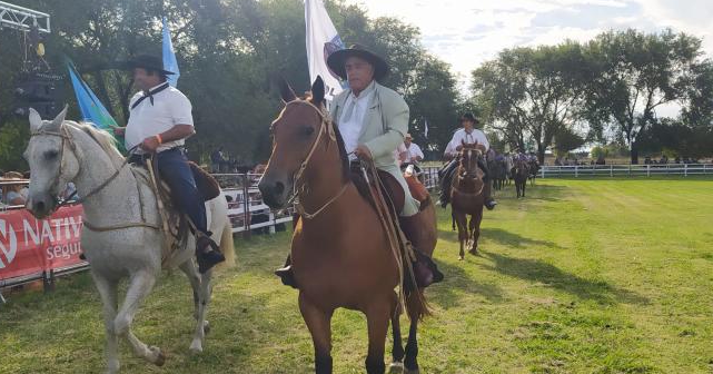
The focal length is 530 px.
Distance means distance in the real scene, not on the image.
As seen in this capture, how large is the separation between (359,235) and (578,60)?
64110mm

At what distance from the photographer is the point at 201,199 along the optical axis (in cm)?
560

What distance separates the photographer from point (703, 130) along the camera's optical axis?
63.0 m

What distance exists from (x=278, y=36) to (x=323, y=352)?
122 feet

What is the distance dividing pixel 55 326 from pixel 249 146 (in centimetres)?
2760

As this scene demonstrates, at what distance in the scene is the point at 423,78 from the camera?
5662cm

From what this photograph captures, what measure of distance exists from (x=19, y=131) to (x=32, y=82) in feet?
55.7

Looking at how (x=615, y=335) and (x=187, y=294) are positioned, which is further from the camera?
(x=187, y=294)

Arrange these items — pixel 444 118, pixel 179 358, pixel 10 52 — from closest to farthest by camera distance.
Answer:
pixel 179 358, pixel 10 52, pixel 444 118

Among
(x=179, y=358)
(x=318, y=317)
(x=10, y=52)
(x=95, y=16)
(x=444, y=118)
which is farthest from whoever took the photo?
(x=444, y=118)

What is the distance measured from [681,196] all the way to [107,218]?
27.4 meters

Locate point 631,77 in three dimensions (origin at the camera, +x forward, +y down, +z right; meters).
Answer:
(62.27, -12.44, 31.01)

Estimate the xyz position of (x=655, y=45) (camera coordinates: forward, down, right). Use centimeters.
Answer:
(6062, -1564, 3282)

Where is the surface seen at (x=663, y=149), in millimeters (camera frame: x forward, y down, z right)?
(66859, -4534, 37009)

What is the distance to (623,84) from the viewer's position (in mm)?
61575

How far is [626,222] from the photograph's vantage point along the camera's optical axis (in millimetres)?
16331

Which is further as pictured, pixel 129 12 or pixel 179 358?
pixel 129 12

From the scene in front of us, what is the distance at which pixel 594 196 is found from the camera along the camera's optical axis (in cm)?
2723

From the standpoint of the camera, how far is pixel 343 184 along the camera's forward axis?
3.82 m

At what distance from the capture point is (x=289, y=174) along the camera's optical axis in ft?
10.4

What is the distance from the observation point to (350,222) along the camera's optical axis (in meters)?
3.81

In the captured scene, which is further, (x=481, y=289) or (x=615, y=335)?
(x=481, y=289)

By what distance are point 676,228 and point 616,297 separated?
8465 millimetres
